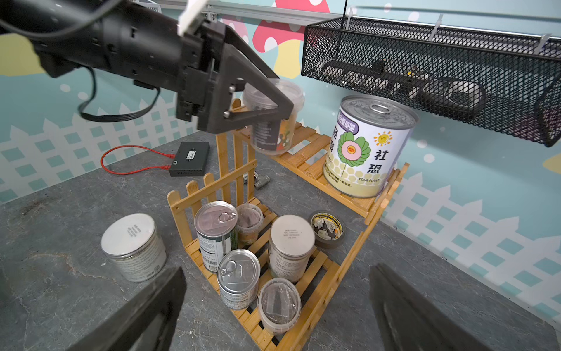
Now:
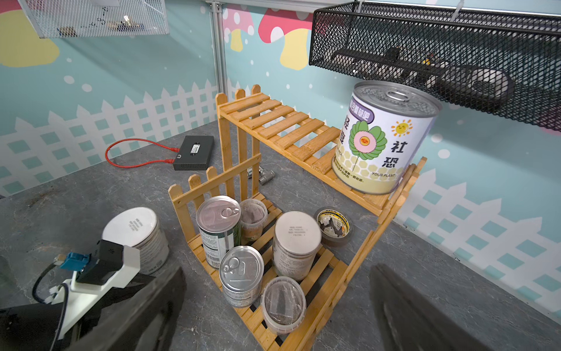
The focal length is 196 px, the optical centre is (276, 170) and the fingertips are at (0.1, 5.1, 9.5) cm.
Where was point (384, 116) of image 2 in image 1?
[368, 128]
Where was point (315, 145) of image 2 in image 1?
[307, 152]
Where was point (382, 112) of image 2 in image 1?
[365, 124]
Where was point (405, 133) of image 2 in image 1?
[386, 143]
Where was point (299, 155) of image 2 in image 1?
[293, 162]
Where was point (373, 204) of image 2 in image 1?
[360, 207]
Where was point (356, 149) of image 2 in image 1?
[343, 157]
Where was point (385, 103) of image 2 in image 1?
[369, 116]
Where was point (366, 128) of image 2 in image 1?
[352, 138]
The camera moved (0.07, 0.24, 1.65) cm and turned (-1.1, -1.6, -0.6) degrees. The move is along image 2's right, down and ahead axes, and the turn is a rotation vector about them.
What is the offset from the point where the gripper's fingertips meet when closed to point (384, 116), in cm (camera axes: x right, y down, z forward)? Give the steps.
Same point in image 1: (368, 128)
Lens distortion: small
With the camera's turn undone = (368, 128) rotated by (1.1, 1.6, 0.6) degrees = (376, 124)
Disparity in x = 376 - 384 = -8 px, too small to triangulate
Depth ≈ 15.9 cm
Right of the camera ≈ 8.8 cm
Down from the camera ≈ -4.0 cm
Offset = (right, down, depth) - fingertips = (8.8, -4.0, 15.9) - (0.1, 5.1, 9.5) = (8.7, -9.1, 6.4) cm
Would the fingertips close on that exact spot? no
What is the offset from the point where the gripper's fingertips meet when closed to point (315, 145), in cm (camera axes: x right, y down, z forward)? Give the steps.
Same point in image 1: (307, 152)
Lens distortion: small
With the camera's turn undone = (307, 152) rotated by (1.1, 1.6, 0.6) degrees = (313, 148)
Disparity in y = 148 - 145 = 3 px, too small to triangulate
Depth ≈ 26.9 cm
Right of the camera ≈ 5.3 cm
Down from the camera ≈ -3.1 cm
Offset = (right, down, depth) - fingertips = (5.3, -3.1, 26.9) - (0.1, 5.1, 9.5) = (5.2, -8.2, 17.4) cm
Would the fingertips close on that exact spot? no
